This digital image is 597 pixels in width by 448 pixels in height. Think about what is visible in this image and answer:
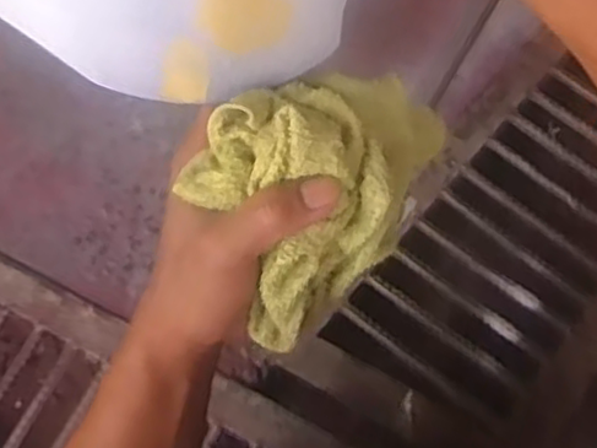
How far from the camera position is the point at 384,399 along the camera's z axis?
0.953 meters

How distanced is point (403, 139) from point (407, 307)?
2.022 feet

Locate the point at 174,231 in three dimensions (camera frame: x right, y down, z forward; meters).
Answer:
(-0.057, 0.003, 0.379)

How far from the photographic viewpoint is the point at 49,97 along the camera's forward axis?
103.1 cm

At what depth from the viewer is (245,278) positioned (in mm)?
372

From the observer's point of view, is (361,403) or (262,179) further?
(361,403)

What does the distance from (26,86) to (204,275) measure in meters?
0.771

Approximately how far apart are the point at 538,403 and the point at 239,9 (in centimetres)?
74.8

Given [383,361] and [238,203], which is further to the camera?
[383,361]

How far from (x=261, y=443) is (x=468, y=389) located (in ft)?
0.806

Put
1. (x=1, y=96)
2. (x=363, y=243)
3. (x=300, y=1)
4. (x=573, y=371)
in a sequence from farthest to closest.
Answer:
(x=1, y=96)
(x=573, y=371)
(x=363, y=243)
(x=300, y=1)

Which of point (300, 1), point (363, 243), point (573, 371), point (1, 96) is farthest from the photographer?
point (1, 96)

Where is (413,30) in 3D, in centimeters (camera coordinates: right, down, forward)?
(15.2, -25.6, 106.0)

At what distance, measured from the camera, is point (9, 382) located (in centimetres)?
99.1

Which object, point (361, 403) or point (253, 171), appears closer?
point (253, 171)

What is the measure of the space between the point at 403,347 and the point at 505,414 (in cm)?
13.5

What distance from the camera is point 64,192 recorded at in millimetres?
1010

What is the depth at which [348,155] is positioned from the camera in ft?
1.205

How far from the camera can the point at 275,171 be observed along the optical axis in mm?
353

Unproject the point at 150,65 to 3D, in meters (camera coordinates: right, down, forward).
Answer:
(-0.065, -0.069, 0.353)

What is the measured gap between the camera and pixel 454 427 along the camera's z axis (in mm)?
946

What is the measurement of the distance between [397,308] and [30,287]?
44.6 cm

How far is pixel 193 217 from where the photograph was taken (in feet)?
1.222
